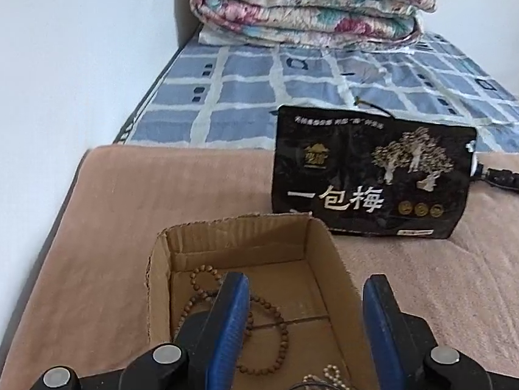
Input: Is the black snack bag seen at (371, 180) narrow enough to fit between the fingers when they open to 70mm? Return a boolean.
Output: False
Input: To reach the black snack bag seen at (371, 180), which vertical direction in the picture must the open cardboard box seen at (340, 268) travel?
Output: Up.
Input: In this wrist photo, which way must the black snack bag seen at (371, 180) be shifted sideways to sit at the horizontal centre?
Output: Left.
